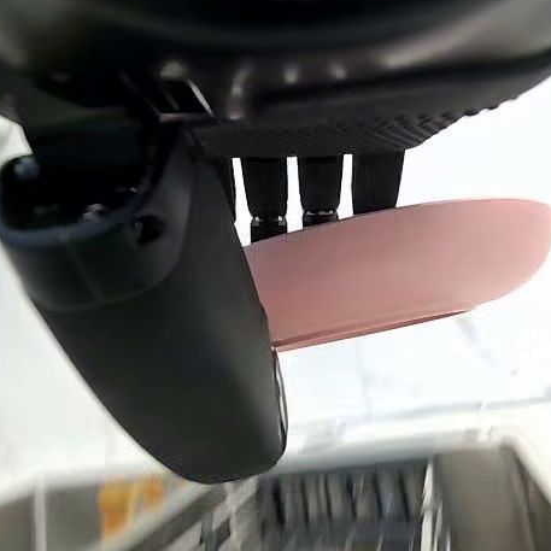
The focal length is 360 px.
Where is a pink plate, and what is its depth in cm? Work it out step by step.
Location: (403, 267)
Endpoints: (394, 209), (419, 322)
Size in the image = √((419 − 394)² + (322 − 209)²) = 116 px
True size ≈ 3.2 cm
Depth = focal length × true size ÷ size in the image = 360 × 3.2 ÷ 116 = 9.9 cm
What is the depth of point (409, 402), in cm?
51.9
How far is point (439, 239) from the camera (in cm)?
9.3
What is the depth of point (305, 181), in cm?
13.1
